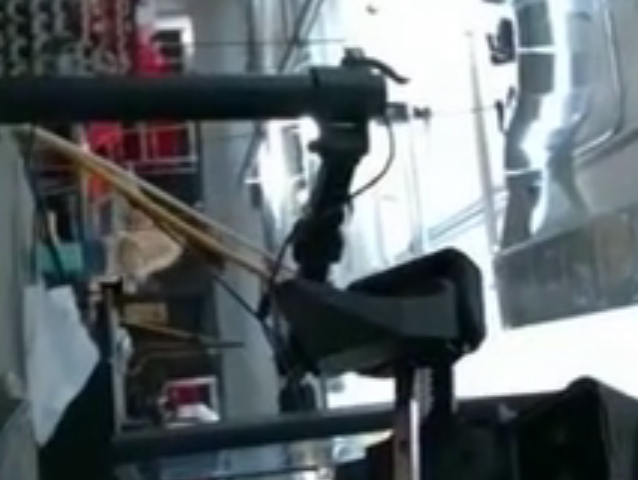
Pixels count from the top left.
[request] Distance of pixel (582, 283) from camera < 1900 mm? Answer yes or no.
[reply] No
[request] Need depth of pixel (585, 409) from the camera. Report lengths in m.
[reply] About 0.356 m
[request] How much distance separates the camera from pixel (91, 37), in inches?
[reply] About 185.3 in
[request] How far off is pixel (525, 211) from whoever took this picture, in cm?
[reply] About 417.0 cm
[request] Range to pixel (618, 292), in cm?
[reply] About 329.1 cm
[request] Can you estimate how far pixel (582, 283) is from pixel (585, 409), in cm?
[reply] About 325.9 cm
